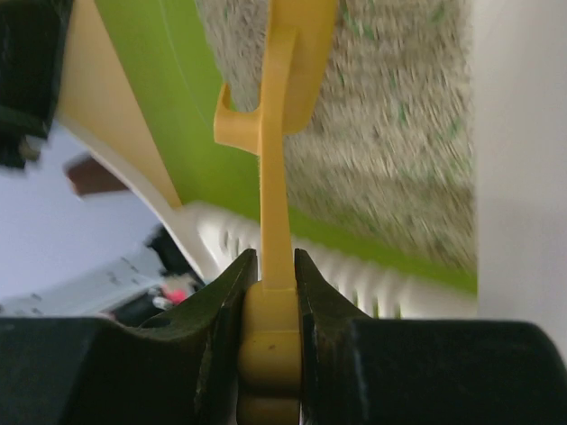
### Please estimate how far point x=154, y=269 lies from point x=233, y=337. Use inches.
About 18.1 inches

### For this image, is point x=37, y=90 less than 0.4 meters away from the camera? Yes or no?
Yes

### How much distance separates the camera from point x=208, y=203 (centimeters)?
About 30.1 centimeters

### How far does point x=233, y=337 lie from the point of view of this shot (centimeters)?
About 9.8 centimeters

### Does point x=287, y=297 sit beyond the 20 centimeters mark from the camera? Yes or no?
No

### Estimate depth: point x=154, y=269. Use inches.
About 20.5 inches

